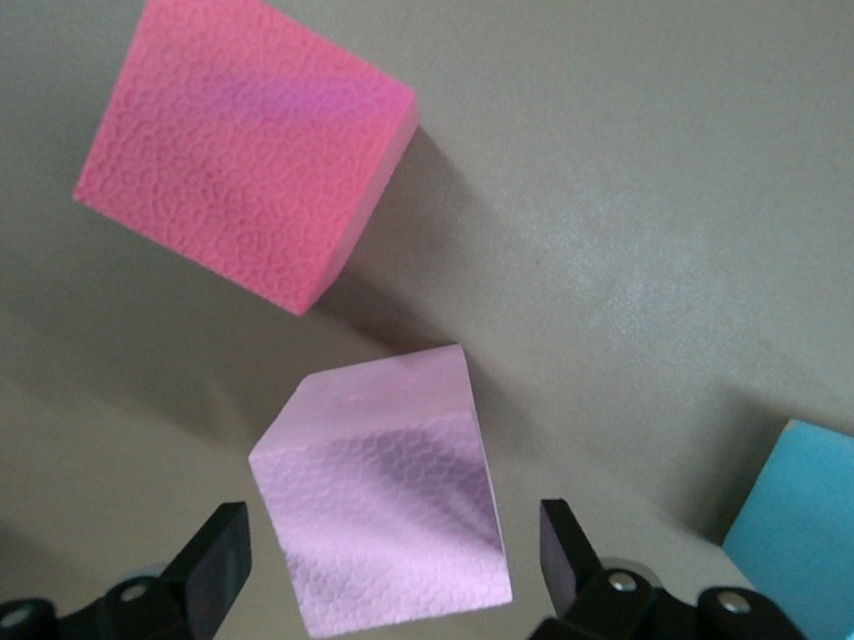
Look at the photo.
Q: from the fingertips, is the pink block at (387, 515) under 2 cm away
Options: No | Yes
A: No
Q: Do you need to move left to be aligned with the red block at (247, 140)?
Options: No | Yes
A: Yes
